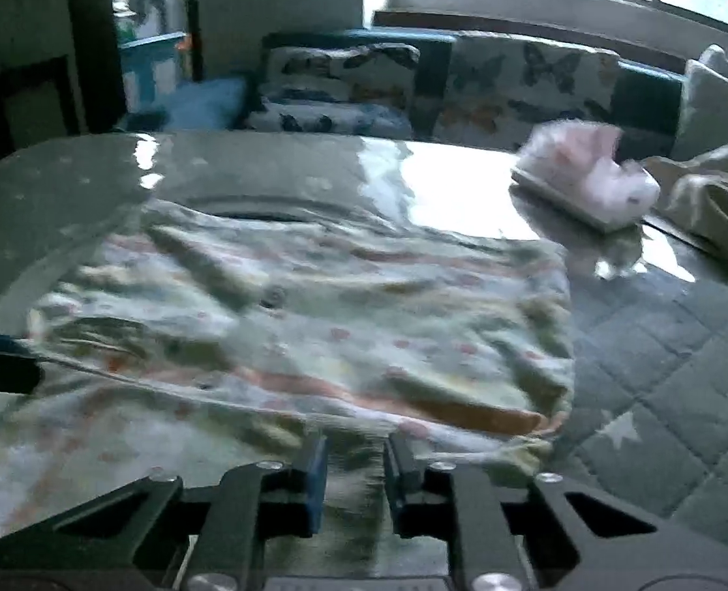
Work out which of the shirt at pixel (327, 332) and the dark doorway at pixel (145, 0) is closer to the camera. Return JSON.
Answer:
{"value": "shirt"}
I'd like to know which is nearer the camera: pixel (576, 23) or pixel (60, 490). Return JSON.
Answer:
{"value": "pixel (60, 490)"}
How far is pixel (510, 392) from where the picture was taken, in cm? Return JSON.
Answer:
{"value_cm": 21.2}
